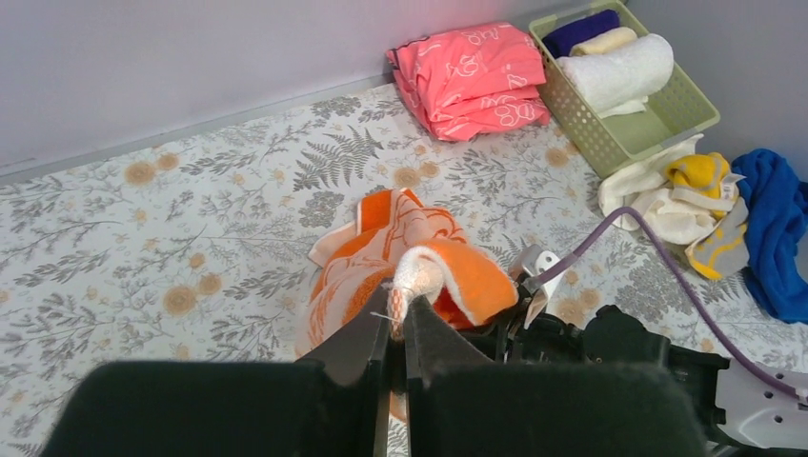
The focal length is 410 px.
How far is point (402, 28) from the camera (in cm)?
64.3
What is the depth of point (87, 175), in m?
0.572
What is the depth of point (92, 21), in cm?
43.6
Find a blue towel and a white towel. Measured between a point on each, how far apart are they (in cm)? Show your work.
Blue towel: pixel (773, 189), depth ≈ 63.4 cm
White towel: pixel (616, 76), depth ≈ 66.0 cm
Difference in the image plane ≈ 29.9 cm
Depth difference = 66.0 - 63.4 = 2.6 cm
Total distance = √(difference in the image plane² + depth difference²) = √(29.9² + 2.6²) = 30.0 cm
